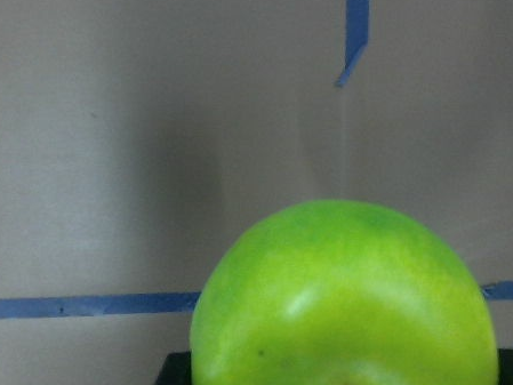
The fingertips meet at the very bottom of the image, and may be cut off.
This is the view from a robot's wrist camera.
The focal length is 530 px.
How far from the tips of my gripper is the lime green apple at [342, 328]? That's about 0.037 meters.
